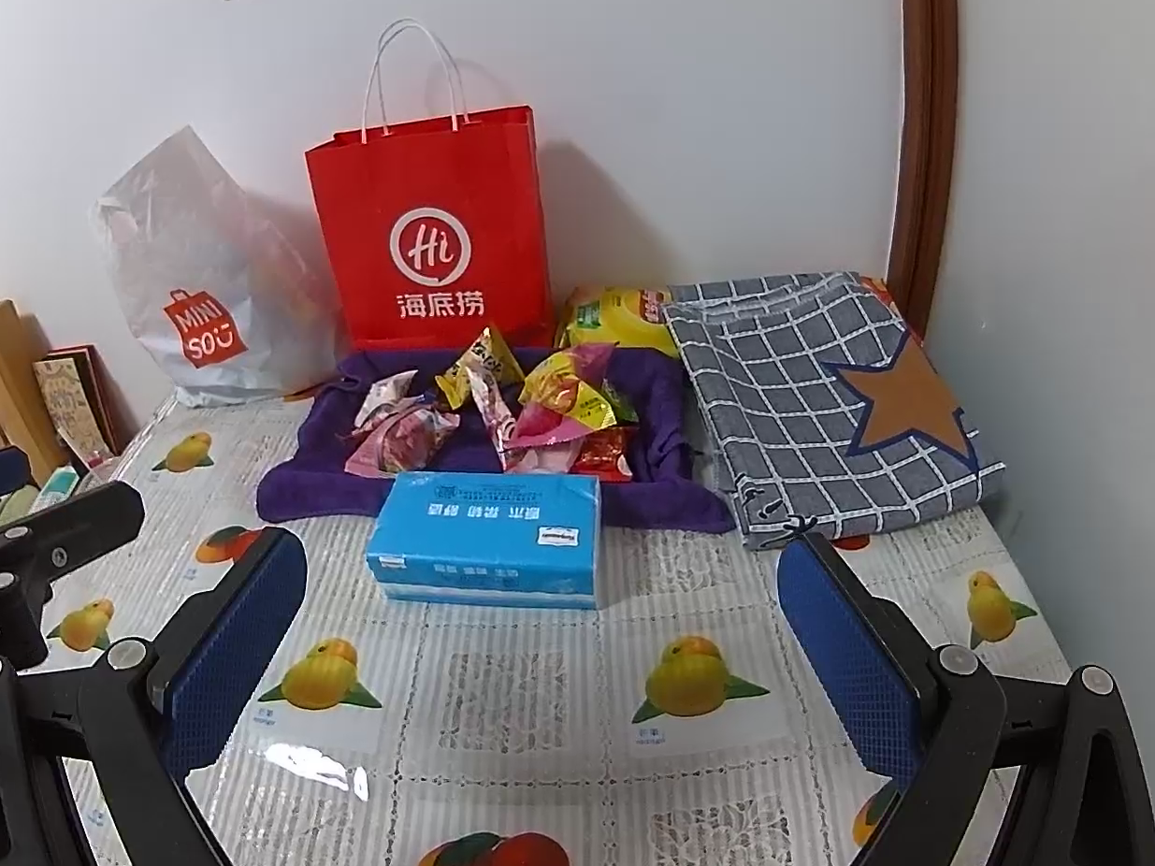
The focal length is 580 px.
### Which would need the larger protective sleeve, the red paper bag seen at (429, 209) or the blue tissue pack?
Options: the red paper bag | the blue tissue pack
the red paper bag

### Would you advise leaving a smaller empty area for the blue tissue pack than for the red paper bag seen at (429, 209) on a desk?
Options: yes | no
yes

